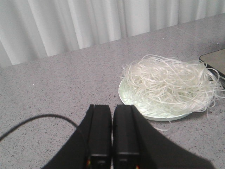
Kindly provide the distance between point [70, 77] and point [136, 98]. In centimetres, please. Answer in a sentence.
Going straight from point [70, 77] to point [136, 98] covers 23.8 cm.
Less than 90 cm from the camera: is that where point [70, 77] is? (yes/no)
yes
What's the length of the vector from point [138, 51] to point [142, 17] in centimetres? Answer in a sentence.
The distance of point [138, 51] from point [142, 17] is about 18.0 cm.
Which of point [161, 136] or point [100, 103] is the shorter distance from the camera? Answer in a sentence.
From the camera's viewpoint, the closer of point [161, 136] and point [100, 103] is point [161, 136].
Range to point [136, 98] in centimetres? Answer in a sentence.
Measured from the camera, point [136, 98] is 38.0 cm away.
Distance of point [142, 17] from the lens in centimetres? Answer in a sentence.
Point [142, 17] sits 70.3 cm from the camera.
